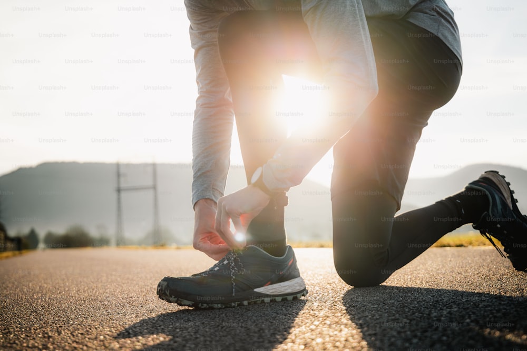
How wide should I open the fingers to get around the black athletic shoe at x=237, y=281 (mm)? 106 mm
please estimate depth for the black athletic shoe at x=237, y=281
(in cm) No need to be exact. 83 cm
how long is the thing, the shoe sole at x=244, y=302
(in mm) 294 mm
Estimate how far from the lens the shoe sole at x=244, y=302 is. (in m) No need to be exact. 0.83 m
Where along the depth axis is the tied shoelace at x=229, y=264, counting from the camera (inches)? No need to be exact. 33 in
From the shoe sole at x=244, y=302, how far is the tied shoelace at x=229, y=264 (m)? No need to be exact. 0.08 m
